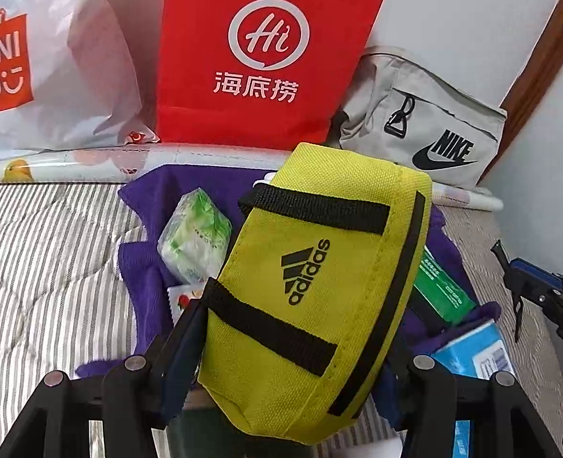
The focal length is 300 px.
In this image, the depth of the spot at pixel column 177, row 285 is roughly twenty-one centimetres.
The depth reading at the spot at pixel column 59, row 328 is eighteen centimetres.
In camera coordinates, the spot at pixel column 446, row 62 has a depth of forty-two centimetres.
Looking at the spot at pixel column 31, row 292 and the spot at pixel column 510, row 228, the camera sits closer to the spot at pixel column 31, row 292.
